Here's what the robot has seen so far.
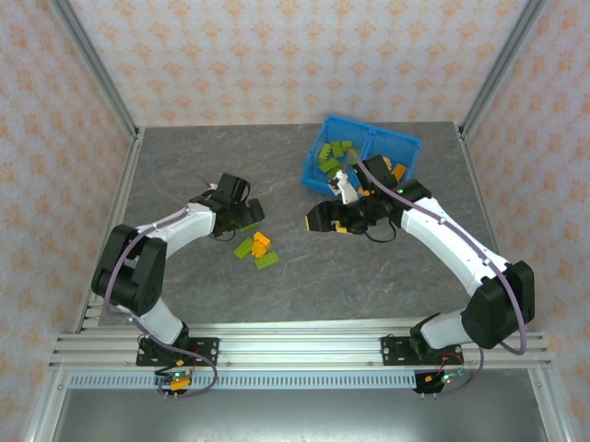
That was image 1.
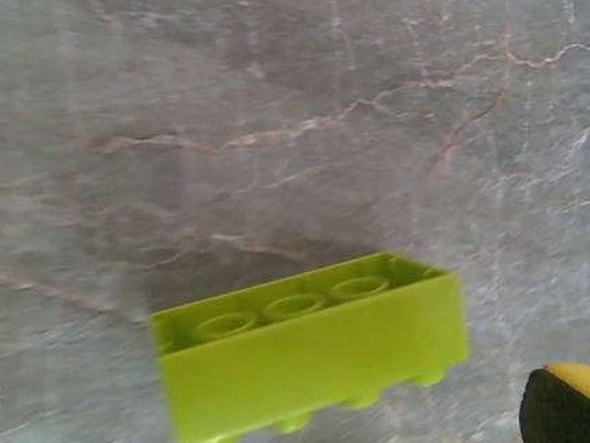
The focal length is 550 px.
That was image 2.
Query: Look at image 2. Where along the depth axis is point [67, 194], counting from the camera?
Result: approximately 121 millimeters
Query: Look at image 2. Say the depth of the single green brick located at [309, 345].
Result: approximately 109 millimeters
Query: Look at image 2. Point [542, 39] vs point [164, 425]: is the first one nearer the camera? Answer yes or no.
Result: no
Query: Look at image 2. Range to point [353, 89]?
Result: approximately 140 millimeters
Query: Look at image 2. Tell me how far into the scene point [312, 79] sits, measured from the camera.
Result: approximately 137 millimeters
